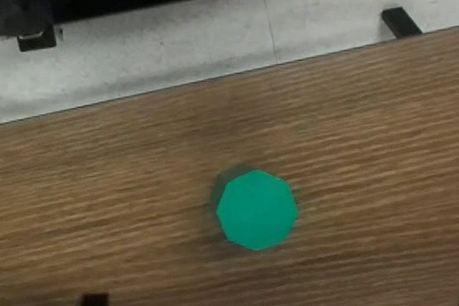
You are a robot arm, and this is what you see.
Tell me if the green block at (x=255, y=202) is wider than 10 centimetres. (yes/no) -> No
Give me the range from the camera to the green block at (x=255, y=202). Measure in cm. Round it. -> Around 32 centimetres
